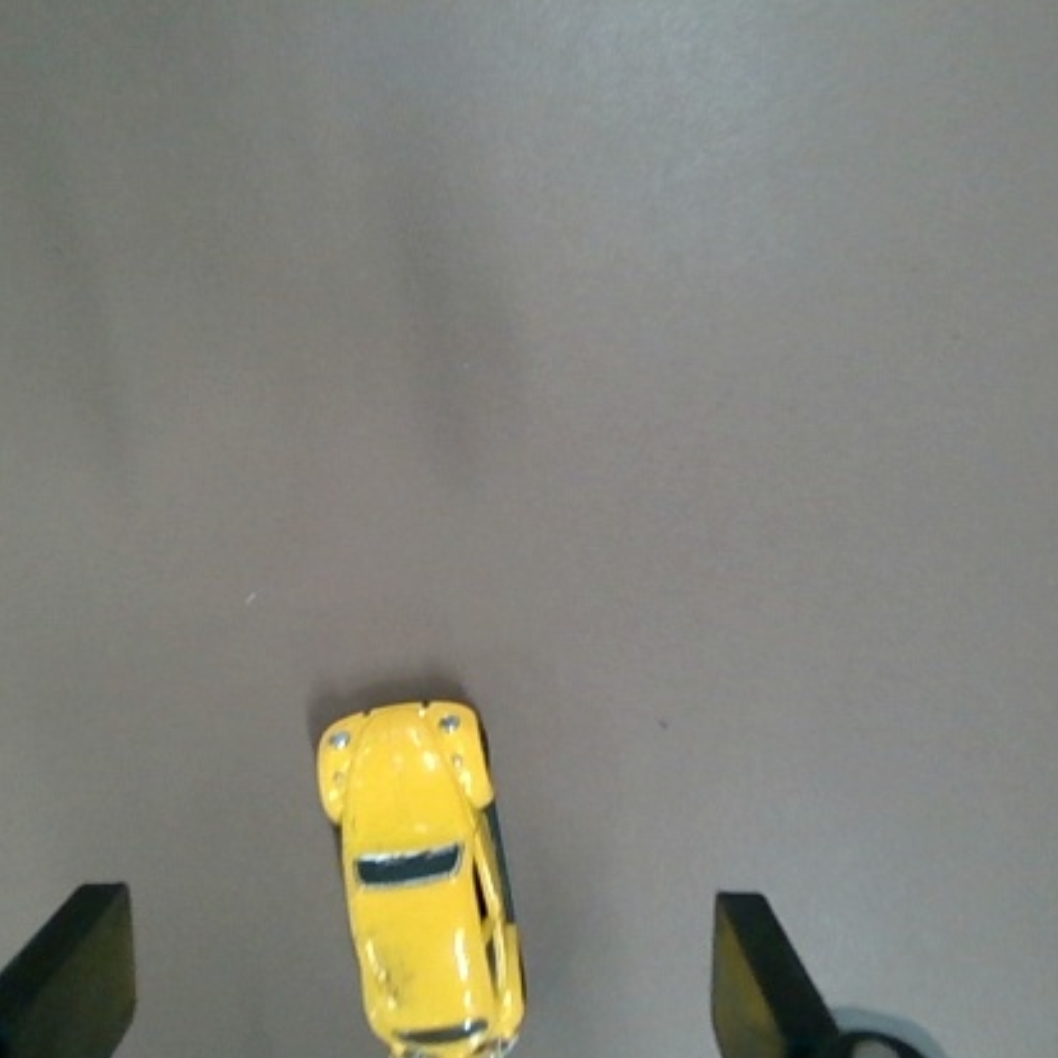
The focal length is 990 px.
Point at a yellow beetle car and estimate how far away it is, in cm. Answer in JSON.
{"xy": [407, 796], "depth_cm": 26.4}
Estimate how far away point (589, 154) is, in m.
0.271
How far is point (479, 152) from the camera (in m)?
0.272
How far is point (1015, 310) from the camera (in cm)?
27.4
